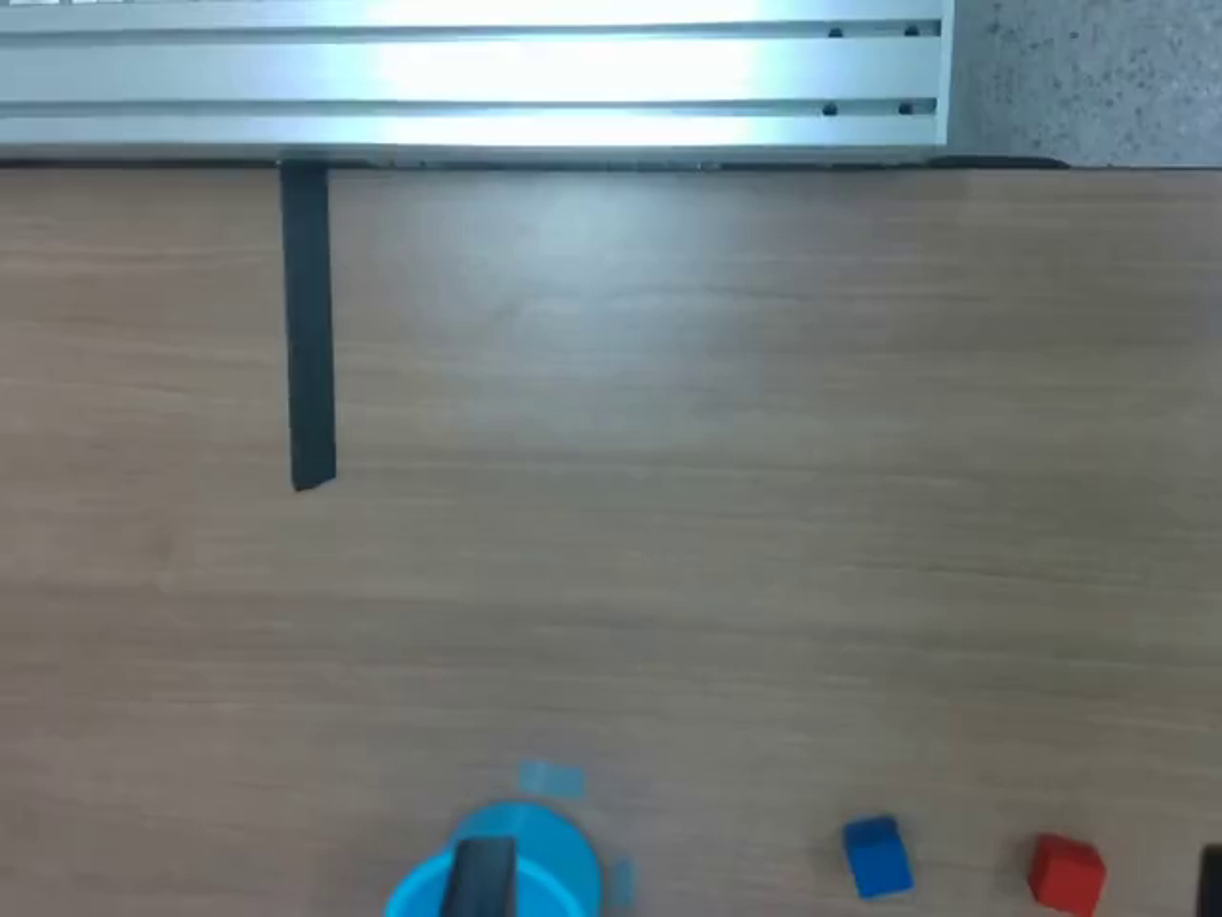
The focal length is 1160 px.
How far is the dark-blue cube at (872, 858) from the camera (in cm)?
51.8
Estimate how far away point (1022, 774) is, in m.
0.555
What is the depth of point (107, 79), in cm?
49.4
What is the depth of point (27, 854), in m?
0.633
